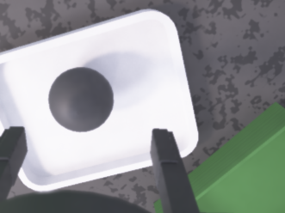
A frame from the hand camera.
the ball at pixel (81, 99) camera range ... 180mm
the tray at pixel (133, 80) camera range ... 223mm
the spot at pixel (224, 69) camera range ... 231mm
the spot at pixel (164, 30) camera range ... 212mm
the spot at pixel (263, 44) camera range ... 227mm
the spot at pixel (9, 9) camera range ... 197mm
